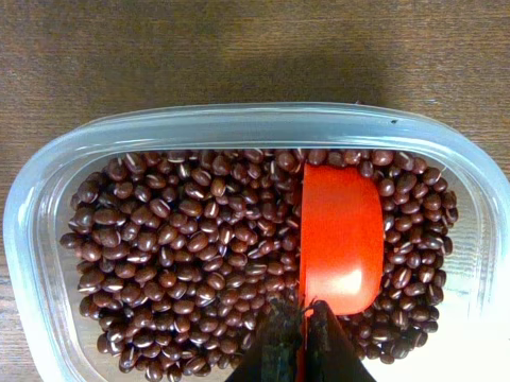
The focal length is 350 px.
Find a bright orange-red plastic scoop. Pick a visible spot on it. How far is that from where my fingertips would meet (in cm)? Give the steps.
Where the fingertips would meet: at (306, 316), depth ≈ 9.5 cm
Bright orange-red plastic scoop: at (340, 239), depth ≈ 11.3 cm
Ahead = object depth − fingertip depth = 11.3 − 9.5 = 1.8 cm
Right of the fingertips ≈ 1.1 cm
Down from the fingertips ≈ -1.9 cm
Distance = √(ahead² + right² + down²) = √(1.8² + 1.1² + (-1.9)²) = 2.8 cm
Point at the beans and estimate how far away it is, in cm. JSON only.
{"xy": [183, 255], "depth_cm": 12.6}
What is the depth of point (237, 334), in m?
0.136
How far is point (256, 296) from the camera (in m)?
0.131
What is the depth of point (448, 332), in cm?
19.8
